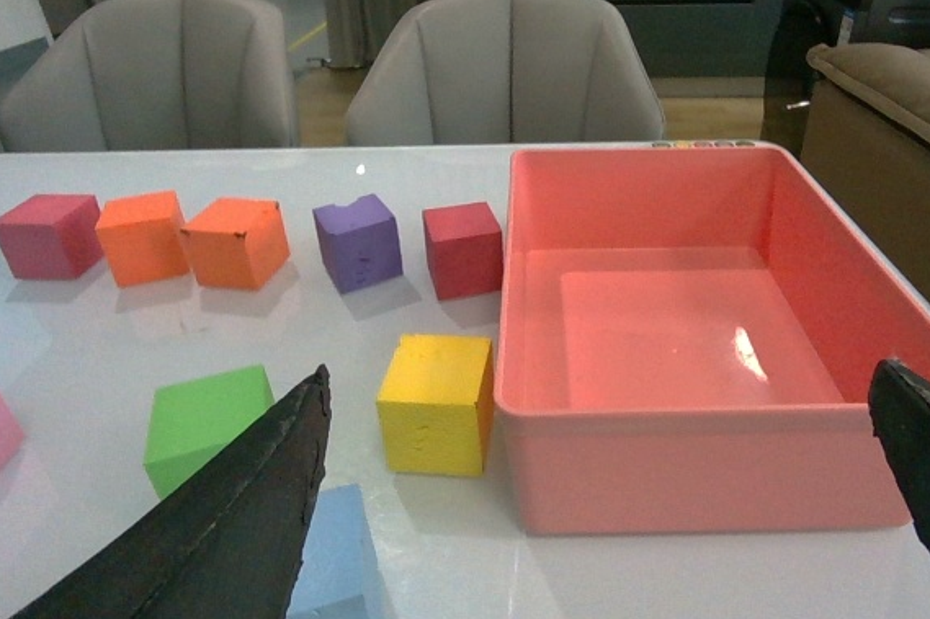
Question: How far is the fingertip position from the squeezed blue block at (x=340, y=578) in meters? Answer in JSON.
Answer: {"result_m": 0.24}

